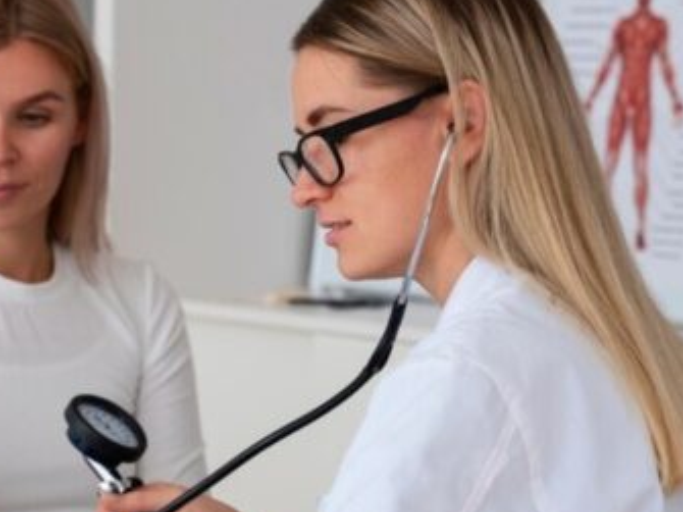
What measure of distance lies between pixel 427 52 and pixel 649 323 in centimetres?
27

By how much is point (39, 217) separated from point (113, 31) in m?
1.12

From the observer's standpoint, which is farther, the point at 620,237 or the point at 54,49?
the point at 54,49

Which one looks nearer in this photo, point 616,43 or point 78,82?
point 78,82

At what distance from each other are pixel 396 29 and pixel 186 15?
6.65ft

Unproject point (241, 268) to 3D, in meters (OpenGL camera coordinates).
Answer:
(-0.17, -0.02, -3.87)

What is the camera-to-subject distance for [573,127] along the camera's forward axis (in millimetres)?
1778

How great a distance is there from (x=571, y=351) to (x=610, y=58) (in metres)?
1.79

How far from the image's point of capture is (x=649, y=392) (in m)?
1.68

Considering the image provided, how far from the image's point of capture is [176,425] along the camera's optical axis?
2.58m

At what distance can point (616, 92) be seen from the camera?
3.40 metres

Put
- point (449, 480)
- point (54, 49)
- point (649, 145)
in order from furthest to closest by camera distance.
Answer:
1. point (649, 145)
2. point (54, 49)
3. point (449, 480)

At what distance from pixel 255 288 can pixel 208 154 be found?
0.25 metres

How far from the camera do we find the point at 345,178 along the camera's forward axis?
5.82 ft

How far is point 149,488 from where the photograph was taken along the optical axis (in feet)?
6.57

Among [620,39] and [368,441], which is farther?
[620,39]

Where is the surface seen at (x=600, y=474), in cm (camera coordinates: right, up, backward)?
(19, -16, -163)

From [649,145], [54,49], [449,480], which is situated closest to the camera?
[449,480]

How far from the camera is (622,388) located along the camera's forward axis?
168 centimetres

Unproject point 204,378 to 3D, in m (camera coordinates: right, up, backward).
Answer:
(-0.22, -0.20, -3.60)

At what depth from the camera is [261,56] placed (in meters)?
3.87

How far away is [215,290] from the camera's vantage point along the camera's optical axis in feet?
12.5

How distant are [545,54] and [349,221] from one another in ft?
0.66
